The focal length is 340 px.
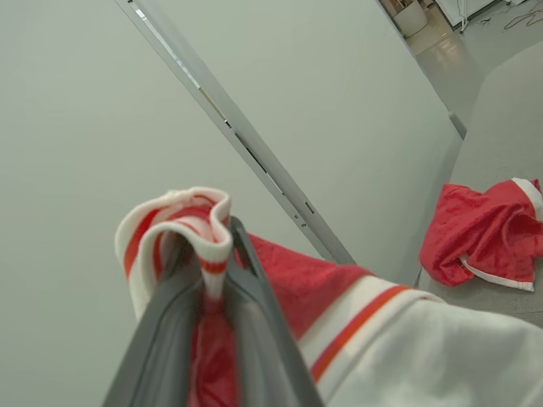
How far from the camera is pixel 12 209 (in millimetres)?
436

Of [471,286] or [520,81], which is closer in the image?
[471,286]

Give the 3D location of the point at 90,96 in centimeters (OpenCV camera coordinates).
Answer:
(-32.5, -19.6, 56.3)

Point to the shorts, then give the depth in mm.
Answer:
(483, 236), 522 mm

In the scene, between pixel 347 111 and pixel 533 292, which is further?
pixel 347 111

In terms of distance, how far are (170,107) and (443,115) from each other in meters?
1.193

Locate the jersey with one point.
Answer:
(417, 385)

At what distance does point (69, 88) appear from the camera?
1.771 ft

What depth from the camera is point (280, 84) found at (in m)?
0.912

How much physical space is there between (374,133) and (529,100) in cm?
37.0

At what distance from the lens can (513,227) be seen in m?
0.517

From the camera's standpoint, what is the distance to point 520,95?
945 mm

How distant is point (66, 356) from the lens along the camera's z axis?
0.441 metres

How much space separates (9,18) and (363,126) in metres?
0.946

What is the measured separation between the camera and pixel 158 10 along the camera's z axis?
71.5 centimetres

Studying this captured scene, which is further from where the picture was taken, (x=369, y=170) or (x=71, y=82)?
(x=369, y=170)

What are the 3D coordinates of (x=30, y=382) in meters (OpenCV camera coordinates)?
(-0.330, 0.251, 0.402)

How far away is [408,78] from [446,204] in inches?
37.75

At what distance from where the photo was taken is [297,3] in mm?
1058
